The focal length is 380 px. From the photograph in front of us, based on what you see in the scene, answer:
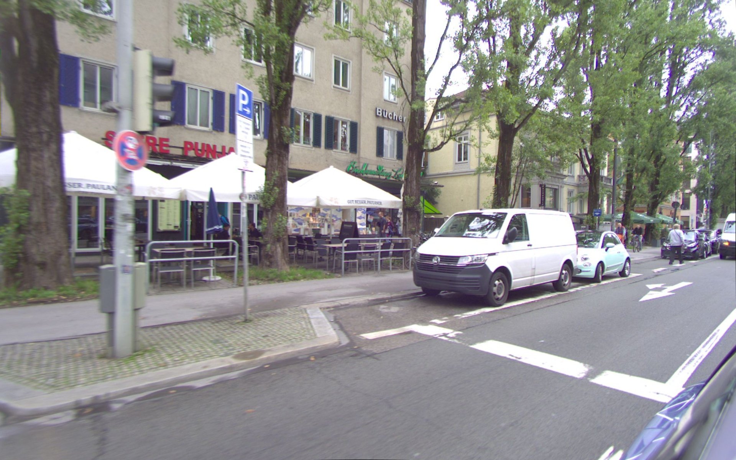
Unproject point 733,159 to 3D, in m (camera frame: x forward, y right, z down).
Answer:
(49.51, 48.15, -8.32)

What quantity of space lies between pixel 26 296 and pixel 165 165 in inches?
334

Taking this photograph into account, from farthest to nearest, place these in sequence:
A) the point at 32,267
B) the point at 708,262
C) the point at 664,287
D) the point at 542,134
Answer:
1. the point at 708,262
2. the point at 542,134
3. the point at 664,287
4. the point at 32,267

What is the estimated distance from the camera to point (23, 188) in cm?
694

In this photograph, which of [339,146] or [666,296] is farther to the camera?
[339,146]

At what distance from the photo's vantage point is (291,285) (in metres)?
8.75

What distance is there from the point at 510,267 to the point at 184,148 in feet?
38.5

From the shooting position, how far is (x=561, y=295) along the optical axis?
849 centimetres

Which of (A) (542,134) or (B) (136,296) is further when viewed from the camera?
(A) (542,134)

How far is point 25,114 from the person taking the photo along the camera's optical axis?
6.89 m

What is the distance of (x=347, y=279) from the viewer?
32.4ft

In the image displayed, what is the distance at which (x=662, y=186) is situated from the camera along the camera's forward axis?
32.9 metres

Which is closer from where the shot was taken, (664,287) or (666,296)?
(666,296)

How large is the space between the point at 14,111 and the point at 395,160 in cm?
1710

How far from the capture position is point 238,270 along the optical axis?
10231 millimetres

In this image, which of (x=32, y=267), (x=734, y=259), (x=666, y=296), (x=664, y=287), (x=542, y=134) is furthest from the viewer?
(x=734, y=259)

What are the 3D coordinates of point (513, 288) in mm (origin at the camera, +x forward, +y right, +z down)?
(7932, 3134, 1268)

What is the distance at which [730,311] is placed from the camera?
22.9ft

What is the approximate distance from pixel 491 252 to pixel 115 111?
622cm

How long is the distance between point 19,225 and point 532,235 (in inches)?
392

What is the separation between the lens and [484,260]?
7.17 m

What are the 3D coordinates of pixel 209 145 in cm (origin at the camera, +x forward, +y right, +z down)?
(1556, -627, -315)

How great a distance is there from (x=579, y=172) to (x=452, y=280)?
37.4 meters
